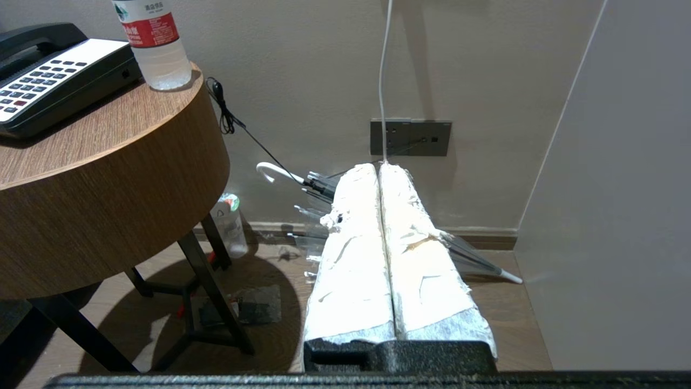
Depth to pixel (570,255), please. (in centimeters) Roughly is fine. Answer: ~69 centimeters.
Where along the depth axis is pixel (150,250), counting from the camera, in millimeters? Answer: ~456 millimeters.
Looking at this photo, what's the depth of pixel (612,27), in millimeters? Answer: ~576 millimeters.
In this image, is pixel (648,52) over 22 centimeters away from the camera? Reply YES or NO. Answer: YES.
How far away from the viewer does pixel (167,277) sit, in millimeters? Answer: ~966 millimeters.
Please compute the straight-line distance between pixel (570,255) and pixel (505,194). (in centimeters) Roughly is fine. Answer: ~24 centimeters.
